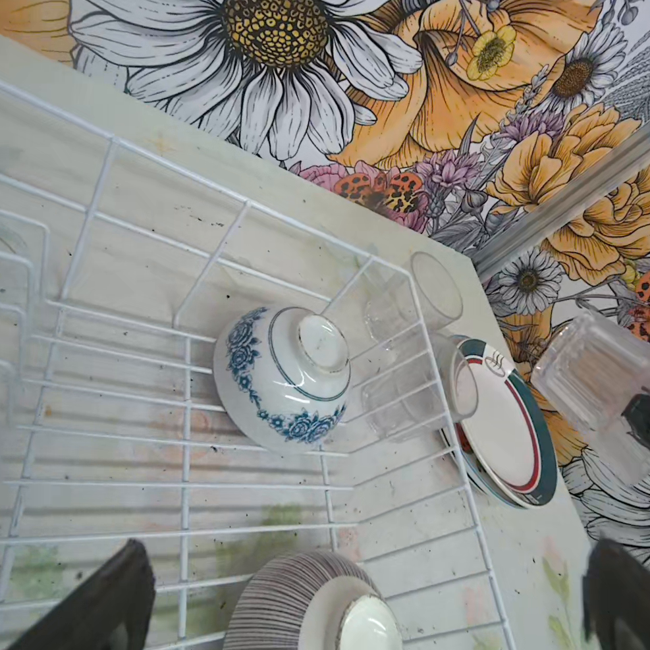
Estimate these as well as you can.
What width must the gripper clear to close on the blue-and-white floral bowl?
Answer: 0.095 m
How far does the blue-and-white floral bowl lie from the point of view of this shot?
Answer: 0.308 m
